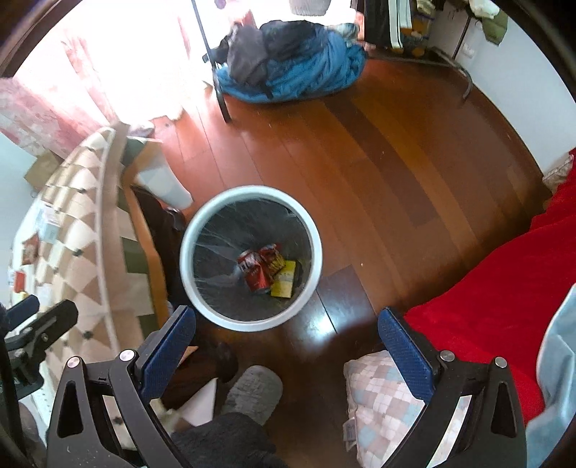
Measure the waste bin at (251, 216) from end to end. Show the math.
True size ≈ 25.1 cm
Edges: (251, 185), (251, 331)
Size in the image = 331 - 185 = 146 px
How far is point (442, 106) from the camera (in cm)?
73.2
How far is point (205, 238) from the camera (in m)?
0.42
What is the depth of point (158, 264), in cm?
40.7
